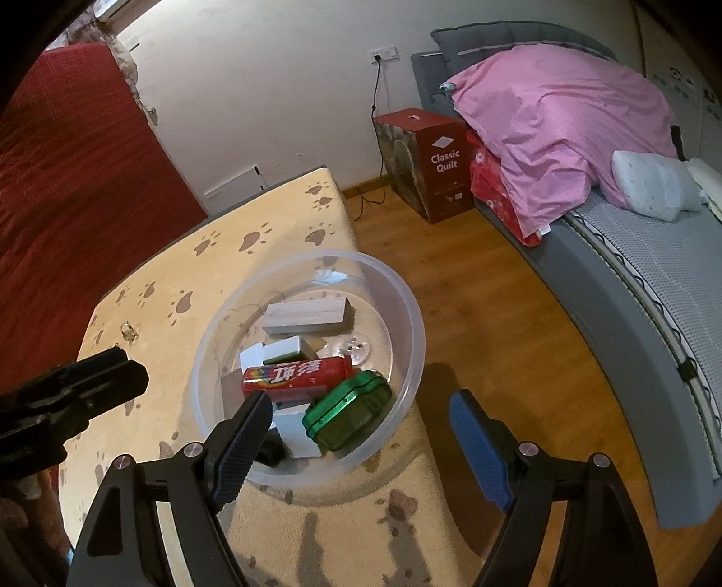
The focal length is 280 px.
Can you estimate how far the red tube at 297,375 is from the red box at 432,158? -> 124 cm.
So how far away from us is the red tube at 297,375 in this picture? -> 20 cm.
I want to know how far the pink quilt at 563,121 is from the camera. -> 54 cm.
